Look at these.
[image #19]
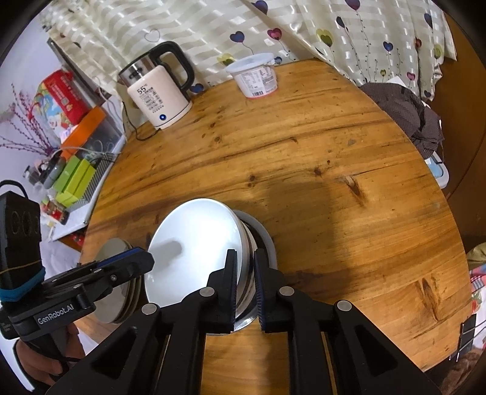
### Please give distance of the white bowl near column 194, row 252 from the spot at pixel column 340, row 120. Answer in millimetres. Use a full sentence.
The vector from the white bowl near column 194, row 252 to the spot at pixel column 340, row 120 has a length of 291 mm.

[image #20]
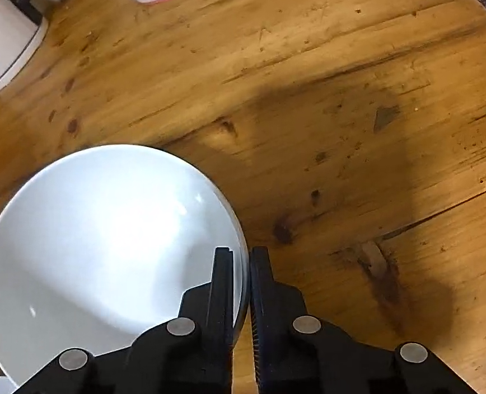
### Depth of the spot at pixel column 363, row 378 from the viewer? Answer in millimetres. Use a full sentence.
From the lens, the spot at pixel column 363, row 378 is about 61 mm away.

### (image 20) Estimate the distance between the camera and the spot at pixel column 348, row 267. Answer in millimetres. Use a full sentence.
From where the picture was taken, the spot at pixel column 348, row 267 is about 144 mm away.

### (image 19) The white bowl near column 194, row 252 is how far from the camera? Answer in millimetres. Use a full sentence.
The depth of the white bowl near column 194, row 252 is 172 mm.

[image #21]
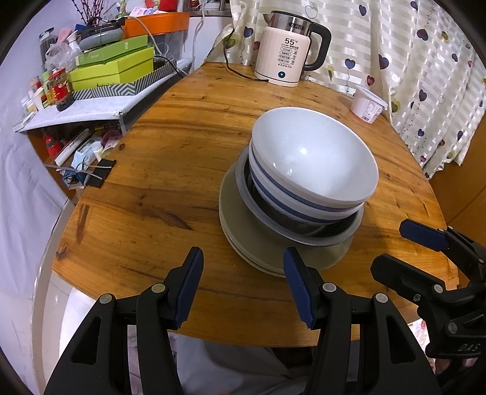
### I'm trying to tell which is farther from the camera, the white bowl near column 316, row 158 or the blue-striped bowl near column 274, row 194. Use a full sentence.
Out of the white bowl near column 316, row 158 and the blue-striped bowl near column 274, row 194, the one further from the camera is the white bowl.

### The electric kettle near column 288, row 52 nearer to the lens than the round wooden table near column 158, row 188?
nope

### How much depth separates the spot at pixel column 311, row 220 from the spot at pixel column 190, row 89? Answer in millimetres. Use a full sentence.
How much farther the spot at pixel column 190, row 89 is than the spot at pixel column 311, row 220 from the camera: 245 mm.

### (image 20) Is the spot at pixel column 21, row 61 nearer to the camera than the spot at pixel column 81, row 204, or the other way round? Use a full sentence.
Looking at the spot at pixel column 81, row 204 and the spot at pixel column 21, row 61, what sits nearer the lens is the spot at pixel column 81, row 204.

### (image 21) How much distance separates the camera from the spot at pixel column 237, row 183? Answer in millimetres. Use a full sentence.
From the lens, the spot at pixel column 237, row 183 is about 148 mm away.

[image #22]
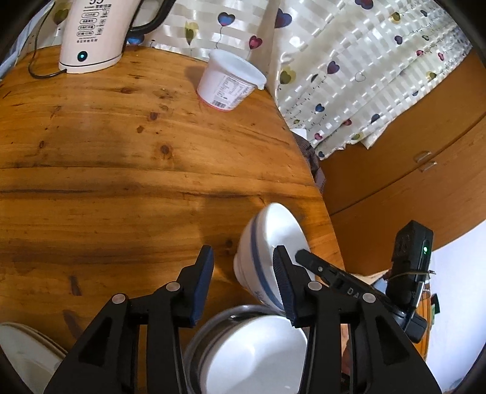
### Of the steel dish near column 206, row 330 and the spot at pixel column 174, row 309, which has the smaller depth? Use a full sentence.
Depth-wise, of the steel dish near column 206, row 330 and the spot at pixel column 174, row 309, the nearer is the spot at pixel column 174, row 309.

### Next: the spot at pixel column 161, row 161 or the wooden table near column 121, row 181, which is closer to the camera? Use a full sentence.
Comparing the spot at pixel column 161, row 161 with the wooden table near column 121, row 181, the nearer to the camera is the wooden table near column 121, row 181.

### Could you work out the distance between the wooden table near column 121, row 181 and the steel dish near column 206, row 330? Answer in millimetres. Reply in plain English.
Straight-line distance, the wooden table near column 121, row 181 to the steel dish near column 206, row 330: 166 mm.

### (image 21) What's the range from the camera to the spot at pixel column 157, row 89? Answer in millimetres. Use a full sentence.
Along the camera's viewing axis, the spot at pixel column 157, row 89 is 432 mm out.

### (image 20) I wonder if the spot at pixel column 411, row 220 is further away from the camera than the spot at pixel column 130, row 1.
nope

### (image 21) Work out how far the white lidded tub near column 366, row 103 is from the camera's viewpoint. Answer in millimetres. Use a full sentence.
The camera sees the white lidded tub near column 366, row 103 at a depth of 396 mm.

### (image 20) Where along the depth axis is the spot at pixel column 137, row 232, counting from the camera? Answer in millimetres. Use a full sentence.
Seen from the camera, the spot at pixel column 137, row 232 lies at a depth of 155 mm.

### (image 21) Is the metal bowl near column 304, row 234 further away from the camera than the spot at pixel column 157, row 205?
nope

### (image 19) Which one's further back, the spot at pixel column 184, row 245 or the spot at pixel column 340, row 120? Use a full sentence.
As for the spot at pixel column 184, row 245 and the spot at pixel column 340, row 120, the farther away is the spot at pixel column 340, row 120.

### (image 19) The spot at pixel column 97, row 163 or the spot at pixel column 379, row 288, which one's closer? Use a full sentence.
Comparing how far the spot at pixel column 379, row 288 and the spot at pixel column 97, row 163 are from the camera, the nearer is the spot at pixel column 379, row 288.

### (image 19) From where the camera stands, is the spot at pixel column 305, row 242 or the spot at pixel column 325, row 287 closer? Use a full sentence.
The spot at pixel column 305, row 242 and the spot at pixel column 325, row 287 differ in depth, and the closer of them is the spot at pixel column 325, row 287.

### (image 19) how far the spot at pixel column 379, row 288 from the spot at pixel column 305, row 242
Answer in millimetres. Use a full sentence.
The segment joining the spot at pixel column 379, row 288 and the spot at pixel column 305, row 242 has a length of 96 mm.

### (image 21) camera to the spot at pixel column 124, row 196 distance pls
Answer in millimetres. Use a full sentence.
The distance between the lens and the spot at pixel column 124, row 196 is 198 mm.

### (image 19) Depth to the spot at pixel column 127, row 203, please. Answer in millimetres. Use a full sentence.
The camera sees the spot at pixel column 127, row 203 at a depth of 366 mm.

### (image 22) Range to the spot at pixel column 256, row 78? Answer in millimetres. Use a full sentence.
The camera is separated from the spot at pixel column 256, row 78 by 273 mm.

